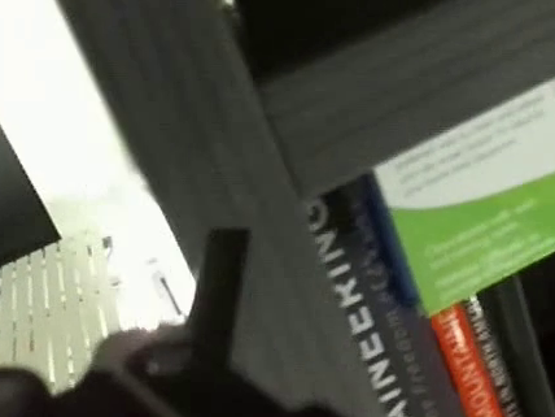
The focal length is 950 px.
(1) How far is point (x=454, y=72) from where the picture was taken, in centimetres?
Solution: Looks like 18.6 cm.
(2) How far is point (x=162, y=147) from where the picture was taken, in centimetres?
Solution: Looks like 16.9 cm.
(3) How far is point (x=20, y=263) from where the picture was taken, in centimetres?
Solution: Looks like 614.6 cm.
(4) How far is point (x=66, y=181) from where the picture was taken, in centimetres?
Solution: Looks like 613.0 cm.
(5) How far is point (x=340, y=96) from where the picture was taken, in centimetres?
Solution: Looks like 18.1 cm.
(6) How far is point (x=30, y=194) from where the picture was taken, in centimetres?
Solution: Looks like 625.4 cm.
